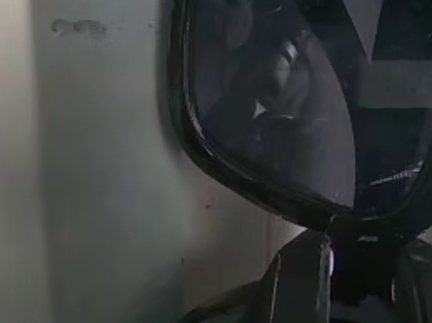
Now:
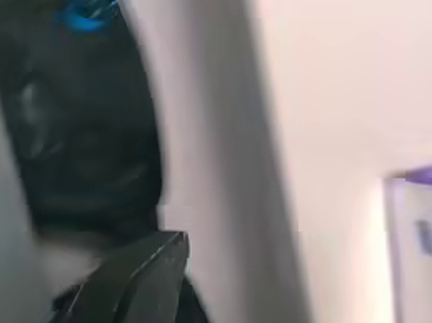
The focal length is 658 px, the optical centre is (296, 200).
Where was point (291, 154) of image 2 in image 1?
out of view
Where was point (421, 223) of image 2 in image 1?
out of view
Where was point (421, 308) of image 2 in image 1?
out of view
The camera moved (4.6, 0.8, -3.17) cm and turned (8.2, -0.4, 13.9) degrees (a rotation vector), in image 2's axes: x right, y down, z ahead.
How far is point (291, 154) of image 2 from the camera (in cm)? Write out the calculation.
In image 1: out of view, so can't triangulate
Depth by eye ≈ 23.8 cm
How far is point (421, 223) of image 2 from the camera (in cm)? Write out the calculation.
In image 1: out of view, so can't triangulate
Depth by eye ≈ 25.3 cm
